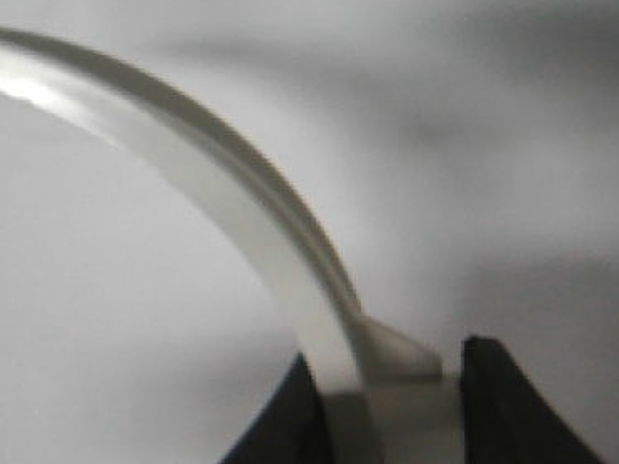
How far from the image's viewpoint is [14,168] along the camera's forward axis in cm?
18.1

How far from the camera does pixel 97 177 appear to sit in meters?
0.178

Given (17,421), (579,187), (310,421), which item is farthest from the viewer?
(17,421)

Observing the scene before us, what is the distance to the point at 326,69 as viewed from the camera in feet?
0.546

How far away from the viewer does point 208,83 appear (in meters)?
0.171

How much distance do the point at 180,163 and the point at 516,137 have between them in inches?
3.30

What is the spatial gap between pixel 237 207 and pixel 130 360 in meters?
0.091

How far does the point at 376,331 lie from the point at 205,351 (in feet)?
0.254

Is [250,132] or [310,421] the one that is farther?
[250,132]

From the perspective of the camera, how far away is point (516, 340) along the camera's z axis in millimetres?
169

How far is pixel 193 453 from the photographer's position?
184 mm

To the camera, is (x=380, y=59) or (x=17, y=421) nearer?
(x=380, y=59)

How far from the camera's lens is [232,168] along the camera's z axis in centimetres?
10.2

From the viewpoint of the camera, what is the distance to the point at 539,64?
159 mm

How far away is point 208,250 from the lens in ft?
0.579

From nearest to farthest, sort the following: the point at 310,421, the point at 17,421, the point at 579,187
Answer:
the point at 310,421, the point at 579,187, the point at 17,421

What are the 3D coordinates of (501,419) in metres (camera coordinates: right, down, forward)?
(0.021, 0.021, 0.090)

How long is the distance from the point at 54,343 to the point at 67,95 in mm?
96

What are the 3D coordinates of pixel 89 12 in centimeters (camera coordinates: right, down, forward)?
(-4.5, -4.5, 17.3)

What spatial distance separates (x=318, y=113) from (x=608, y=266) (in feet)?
0.220

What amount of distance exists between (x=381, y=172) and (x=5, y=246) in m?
0.082

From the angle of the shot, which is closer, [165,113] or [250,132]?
[165,113]

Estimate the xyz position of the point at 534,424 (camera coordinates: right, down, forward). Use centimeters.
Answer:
(2.5, 2.1, 8.9)
